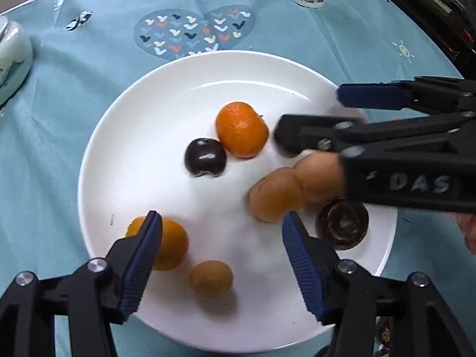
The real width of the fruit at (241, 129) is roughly 0.043 metres.
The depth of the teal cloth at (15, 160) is 0.205 metres.
